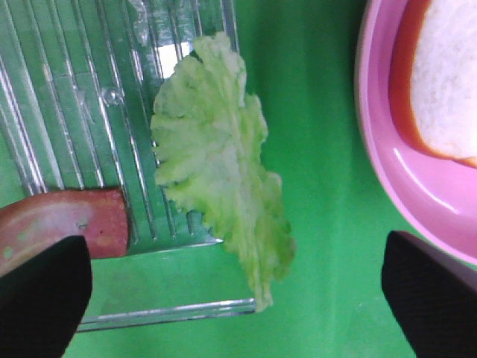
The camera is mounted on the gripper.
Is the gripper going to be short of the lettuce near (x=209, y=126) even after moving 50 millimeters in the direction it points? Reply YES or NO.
YES.
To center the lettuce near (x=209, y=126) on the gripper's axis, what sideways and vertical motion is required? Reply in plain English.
The offset is 12 millimeters to the left and 27 millimeters up.
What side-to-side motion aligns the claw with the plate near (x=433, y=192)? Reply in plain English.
For the plate near (x=433, y=192): 105 millimeters to the right.
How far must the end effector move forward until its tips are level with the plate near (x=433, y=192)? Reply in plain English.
Around 74 millimeters to go.
